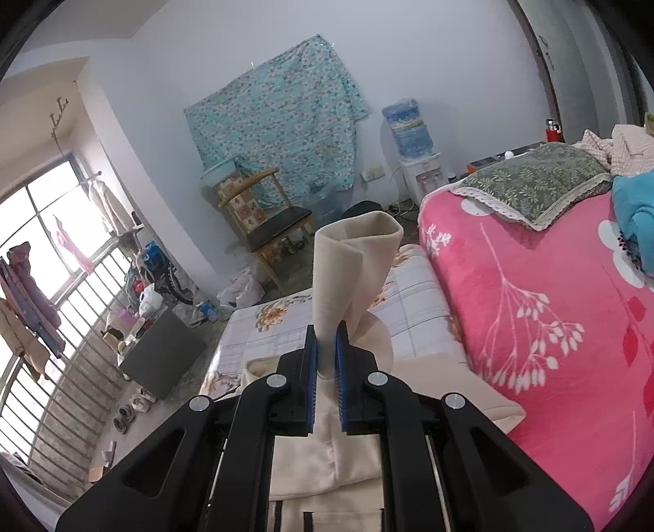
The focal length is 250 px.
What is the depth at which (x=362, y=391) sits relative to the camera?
0.076 meters

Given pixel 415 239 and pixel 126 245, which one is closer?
pixel 415 239

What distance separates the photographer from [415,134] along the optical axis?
1.410 m

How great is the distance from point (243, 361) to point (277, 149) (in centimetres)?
164.8

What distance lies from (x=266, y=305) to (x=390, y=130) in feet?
5.047

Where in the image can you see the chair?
[266, 213]

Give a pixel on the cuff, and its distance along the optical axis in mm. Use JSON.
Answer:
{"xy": [352, 278], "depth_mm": 100}

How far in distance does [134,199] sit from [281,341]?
5.516 ft

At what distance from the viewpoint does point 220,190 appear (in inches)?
67.67

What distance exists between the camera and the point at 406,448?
0.049 meters

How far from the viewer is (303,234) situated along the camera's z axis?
2001 millimetres

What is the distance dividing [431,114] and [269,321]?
1.736 m

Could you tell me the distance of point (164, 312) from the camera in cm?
133.7

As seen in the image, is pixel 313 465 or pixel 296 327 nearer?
pixel 313 465

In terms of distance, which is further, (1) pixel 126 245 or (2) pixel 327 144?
(1) pixel 126 245

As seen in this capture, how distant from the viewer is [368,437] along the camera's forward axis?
0.278 m

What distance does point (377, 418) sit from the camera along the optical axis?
6.5 cm

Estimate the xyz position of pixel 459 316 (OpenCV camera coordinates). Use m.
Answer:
(0.239, 0.081, 0.393)

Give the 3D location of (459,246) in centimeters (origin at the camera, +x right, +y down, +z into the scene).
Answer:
(27.6, -5.0, 45.8)
